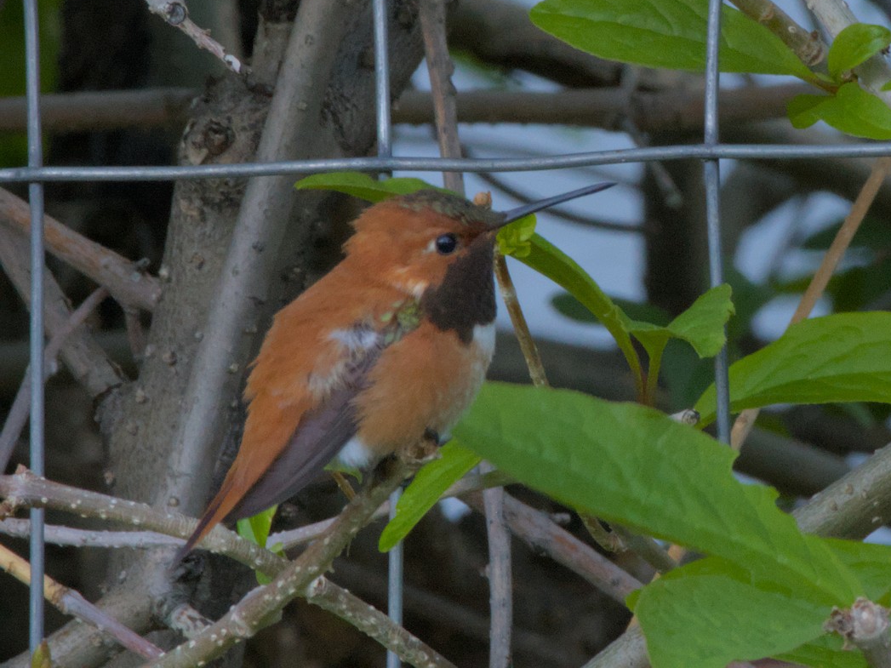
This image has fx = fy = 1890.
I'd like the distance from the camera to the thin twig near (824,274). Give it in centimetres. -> Roughly 30.9 cm
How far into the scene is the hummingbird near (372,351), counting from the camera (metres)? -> Roughly 0.289 m
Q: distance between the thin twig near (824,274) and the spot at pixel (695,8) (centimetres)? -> Roughly 6.6 cm
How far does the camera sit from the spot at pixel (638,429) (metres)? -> Roughly 0.212 m
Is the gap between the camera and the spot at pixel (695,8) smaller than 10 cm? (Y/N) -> N
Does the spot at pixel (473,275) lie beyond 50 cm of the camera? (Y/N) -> N
